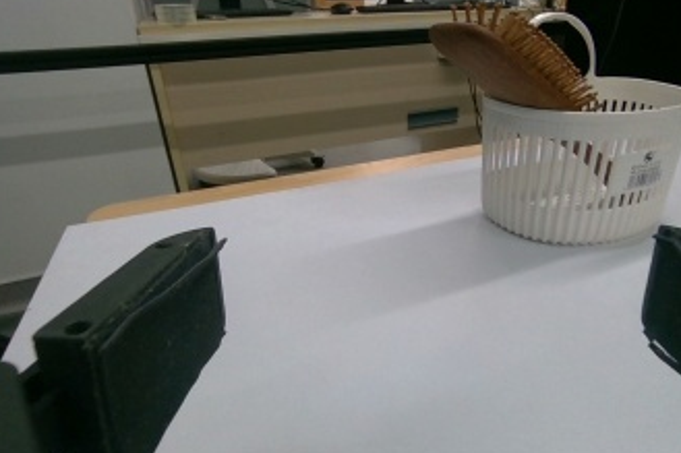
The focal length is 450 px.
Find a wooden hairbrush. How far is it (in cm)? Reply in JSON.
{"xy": [512, 58], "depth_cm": 26.4}
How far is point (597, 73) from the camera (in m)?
1.416
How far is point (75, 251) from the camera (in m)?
0.347
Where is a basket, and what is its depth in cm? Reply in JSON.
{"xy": [578, 166], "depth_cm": 30.0}
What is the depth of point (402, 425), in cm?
19.8
